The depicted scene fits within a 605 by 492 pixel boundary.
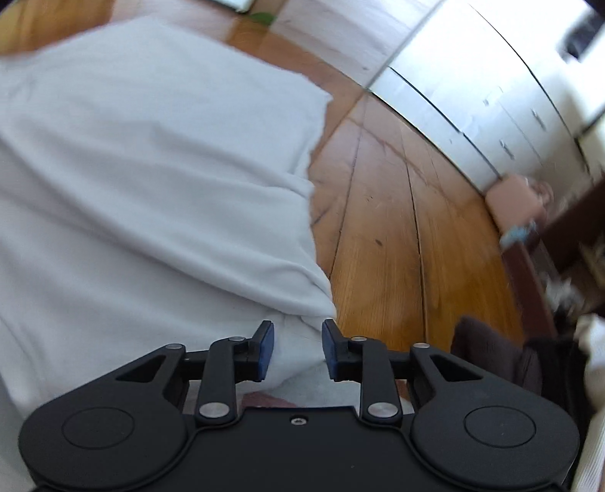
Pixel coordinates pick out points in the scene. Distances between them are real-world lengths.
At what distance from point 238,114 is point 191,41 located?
303 mm

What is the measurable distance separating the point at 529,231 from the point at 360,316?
2.769 ft

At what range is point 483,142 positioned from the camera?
3.214 feet

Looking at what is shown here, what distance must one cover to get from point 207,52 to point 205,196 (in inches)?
15.98

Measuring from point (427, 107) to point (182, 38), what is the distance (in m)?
0.915

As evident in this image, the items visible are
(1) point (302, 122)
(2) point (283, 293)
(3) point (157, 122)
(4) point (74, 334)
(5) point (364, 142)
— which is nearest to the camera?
(4) point (74, 334)

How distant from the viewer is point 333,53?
92.0 cm

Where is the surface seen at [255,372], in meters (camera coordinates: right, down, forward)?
(-0.015, 0.042, 0.088)

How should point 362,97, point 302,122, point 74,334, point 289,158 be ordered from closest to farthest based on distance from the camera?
point 74,334
point 289,158
point 302,122
point 362,97

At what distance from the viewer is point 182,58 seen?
1.249 ft

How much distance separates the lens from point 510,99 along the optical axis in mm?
822

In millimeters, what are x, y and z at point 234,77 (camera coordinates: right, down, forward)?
(-112, -286, 417)

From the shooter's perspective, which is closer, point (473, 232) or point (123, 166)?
point (123, 166)

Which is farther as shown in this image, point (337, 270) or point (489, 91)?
point (489, 91)

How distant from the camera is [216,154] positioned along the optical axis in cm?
26.7

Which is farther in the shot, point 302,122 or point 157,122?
point 302,122

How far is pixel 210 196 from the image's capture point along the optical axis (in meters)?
0.233

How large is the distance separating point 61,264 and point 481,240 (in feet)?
2.668

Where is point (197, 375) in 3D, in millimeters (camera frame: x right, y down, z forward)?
(-34, 41, 82)

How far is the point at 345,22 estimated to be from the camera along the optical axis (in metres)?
0.830

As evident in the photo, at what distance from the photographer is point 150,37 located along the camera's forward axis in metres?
0.386

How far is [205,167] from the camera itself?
0.829 feet

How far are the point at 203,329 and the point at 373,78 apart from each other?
1.110m
